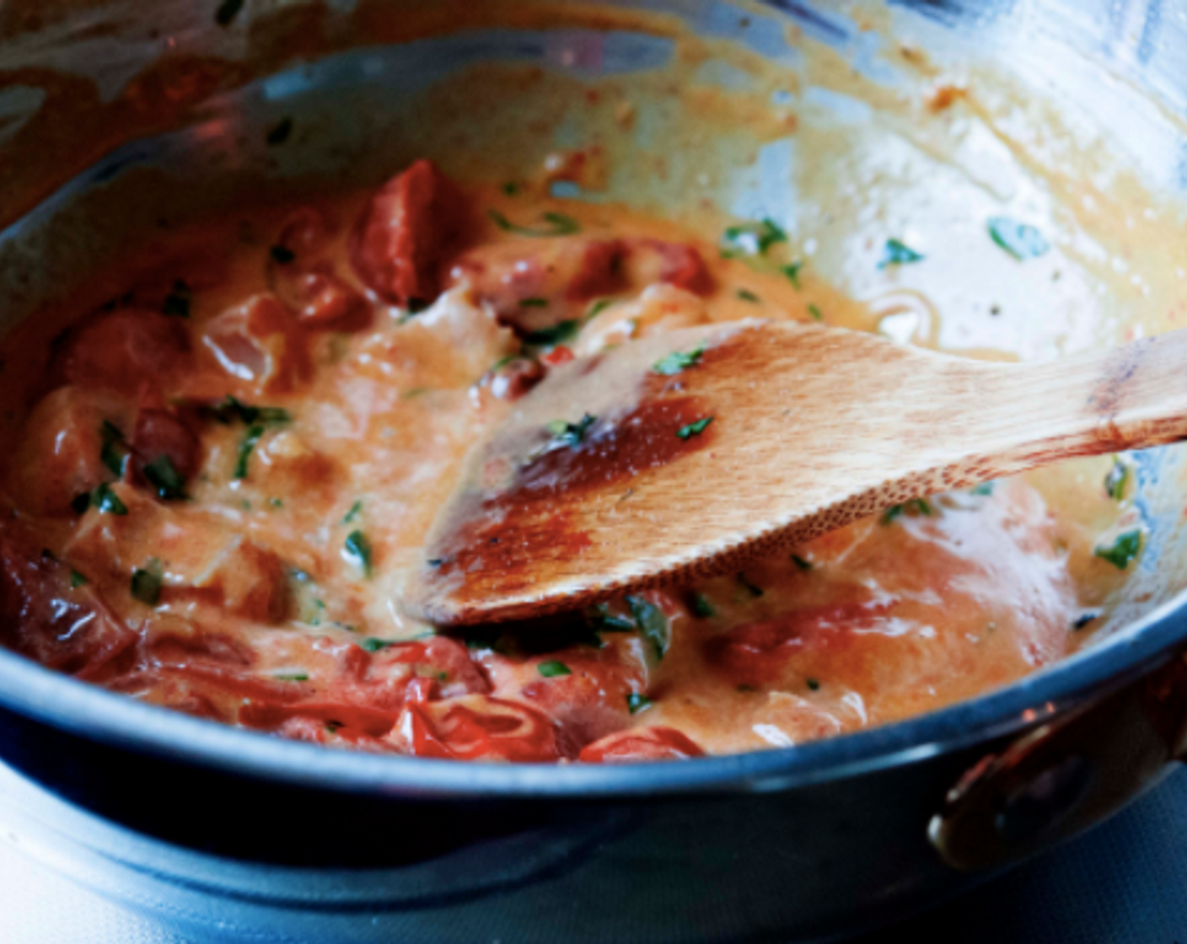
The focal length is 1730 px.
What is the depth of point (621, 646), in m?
0.249
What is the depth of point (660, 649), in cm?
25.0
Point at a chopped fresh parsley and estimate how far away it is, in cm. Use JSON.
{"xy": [549, 231], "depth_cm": 31.6}
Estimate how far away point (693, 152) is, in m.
0.315
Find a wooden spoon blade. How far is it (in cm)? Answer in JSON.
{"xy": [689, 464], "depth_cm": 24.5}
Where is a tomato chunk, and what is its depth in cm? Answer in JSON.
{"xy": [480, 731], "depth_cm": 22.8}
